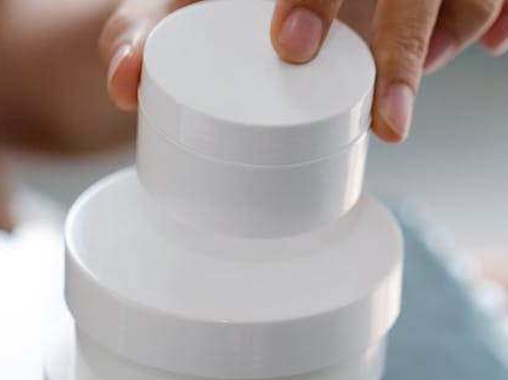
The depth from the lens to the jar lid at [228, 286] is 53.6 cm.
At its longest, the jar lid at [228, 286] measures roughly 8.9 cm.
